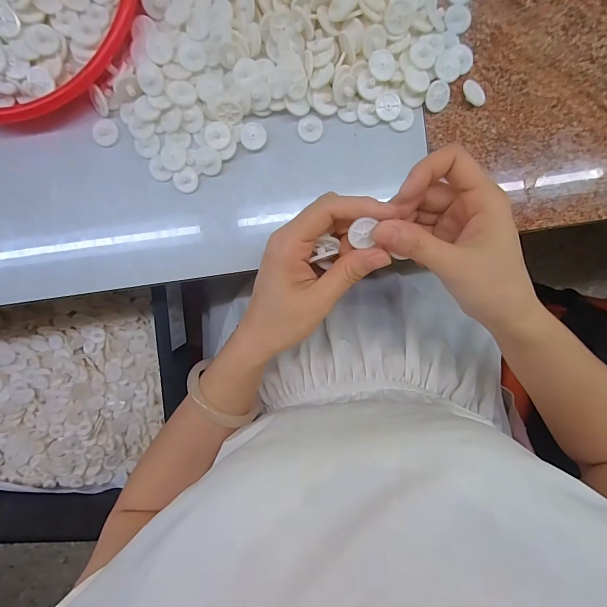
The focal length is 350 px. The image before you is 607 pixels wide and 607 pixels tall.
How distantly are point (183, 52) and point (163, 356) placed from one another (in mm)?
304

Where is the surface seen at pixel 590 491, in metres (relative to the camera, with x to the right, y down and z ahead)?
(0.160, 0.104, 0.181)

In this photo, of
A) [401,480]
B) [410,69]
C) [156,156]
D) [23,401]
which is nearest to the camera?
[401,480]

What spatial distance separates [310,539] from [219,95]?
12.32 inches

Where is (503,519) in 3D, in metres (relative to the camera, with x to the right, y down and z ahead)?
(0.099, 0.107, 0.164)

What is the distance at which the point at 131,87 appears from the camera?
0.938 feet

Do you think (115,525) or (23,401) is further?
(23,401)

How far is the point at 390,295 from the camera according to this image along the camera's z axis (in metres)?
0.40

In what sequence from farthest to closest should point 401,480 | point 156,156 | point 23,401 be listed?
point 23,401 → point 156,156 → point 401,480

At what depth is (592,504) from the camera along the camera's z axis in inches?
6.68

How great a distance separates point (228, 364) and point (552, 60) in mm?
363

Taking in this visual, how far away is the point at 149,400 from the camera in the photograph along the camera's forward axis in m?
0.51

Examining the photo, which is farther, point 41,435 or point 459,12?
point 41,435

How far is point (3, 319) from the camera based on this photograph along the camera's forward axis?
20.19 inches

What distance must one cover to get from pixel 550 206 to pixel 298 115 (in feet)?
0.75

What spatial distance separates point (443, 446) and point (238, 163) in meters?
0.26

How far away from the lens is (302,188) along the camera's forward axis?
0.31 m

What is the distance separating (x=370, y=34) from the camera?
0.26 meters

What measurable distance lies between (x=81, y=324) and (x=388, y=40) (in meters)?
0.52

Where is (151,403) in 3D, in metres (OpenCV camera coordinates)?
(-0.214, 0.143, 0.513)

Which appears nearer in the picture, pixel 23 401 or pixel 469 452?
pixel 469 452

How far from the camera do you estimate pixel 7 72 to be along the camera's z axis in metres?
0.29

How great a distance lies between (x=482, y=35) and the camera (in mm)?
276
